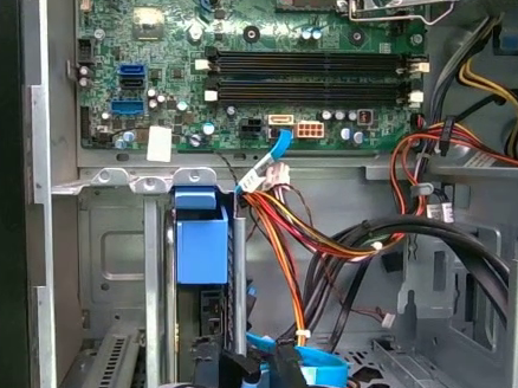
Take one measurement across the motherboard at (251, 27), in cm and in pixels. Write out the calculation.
True size ≈ 24.6 cm
Edge pixels: (77, 27), (425, 27)
Size in the image = 425 − 77 = 348 px
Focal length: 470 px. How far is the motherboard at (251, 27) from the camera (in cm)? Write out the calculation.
Distance from the camera = focal length × true size / size in the image = 470 × 24.6 / 348 = 33.2 cm
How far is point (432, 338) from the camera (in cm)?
33.3
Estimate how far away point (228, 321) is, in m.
0.206
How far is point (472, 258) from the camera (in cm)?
25.4
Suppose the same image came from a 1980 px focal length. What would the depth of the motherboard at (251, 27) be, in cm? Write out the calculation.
Distance from the camera = focal length × true size / size in the image = 1980 × 24.6 / 348 = 140.0 cm
